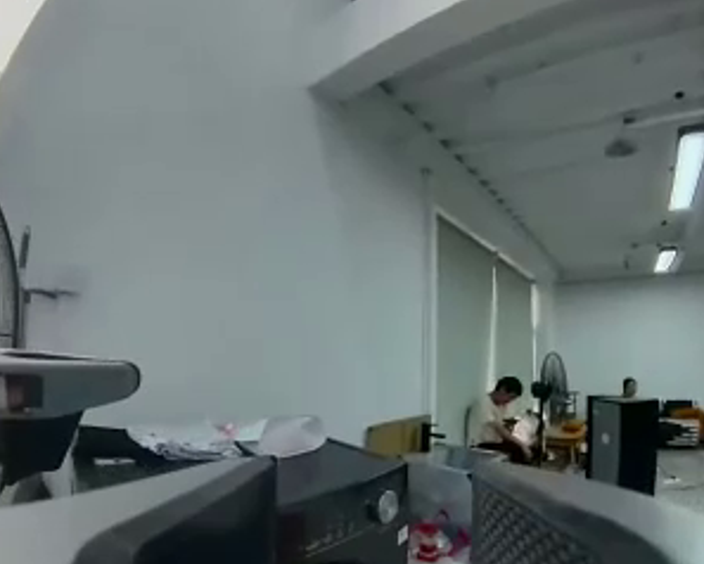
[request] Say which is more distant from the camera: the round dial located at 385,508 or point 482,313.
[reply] point 482,313
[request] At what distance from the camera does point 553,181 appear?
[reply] 2.81 meters
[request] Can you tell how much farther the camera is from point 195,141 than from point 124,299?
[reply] 0.22 meters
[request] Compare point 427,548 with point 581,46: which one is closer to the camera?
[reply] point 427,548
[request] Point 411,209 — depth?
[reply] 2.32 meters
